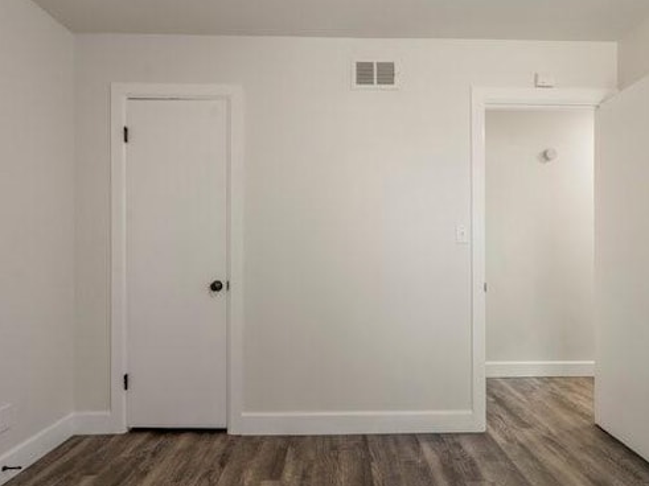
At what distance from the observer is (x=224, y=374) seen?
2.60m

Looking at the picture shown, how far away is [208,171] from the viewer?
8.62 ft

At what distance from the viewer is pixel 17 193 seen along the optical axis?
224 cm

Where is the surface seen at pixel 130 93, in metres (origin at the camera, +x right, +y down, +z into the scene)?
(-1.21, -0.94, 2.64)

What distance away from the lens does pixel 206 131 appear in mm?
2634

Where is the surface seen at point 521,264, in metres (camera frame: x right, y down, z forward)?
(1.86, 0.21, 3.72)

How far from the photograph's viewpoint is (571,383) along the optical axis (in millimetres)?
3433

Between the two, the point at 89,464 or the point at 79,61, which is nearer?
the point at 89,464

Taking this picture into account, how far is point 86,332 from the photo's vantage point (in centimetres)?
265

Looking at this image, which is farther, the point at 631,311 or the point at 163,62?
the point at 163,62

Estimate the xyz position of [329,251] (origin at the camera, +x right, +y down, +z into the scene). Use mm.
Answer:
(39, 57, 2592)

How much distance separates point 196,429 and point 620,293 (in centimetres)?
273

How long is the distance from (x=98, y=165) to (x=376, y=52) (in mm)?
1901

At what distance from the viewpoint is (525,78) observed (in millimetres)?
2579

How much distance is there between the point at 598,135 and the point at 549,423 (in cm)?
193

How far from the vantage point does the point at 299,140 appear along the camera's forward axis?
2.60 meters

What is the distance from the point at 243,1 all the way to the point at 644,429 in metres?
3.19

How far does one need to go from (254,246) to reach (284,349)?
681mm

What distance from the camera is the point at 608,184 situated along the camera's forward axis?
2424 millimetres

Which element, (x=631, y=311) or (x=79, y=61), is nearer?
(x=631, y=311)

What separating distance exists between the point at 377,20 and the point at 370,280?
1.57 m
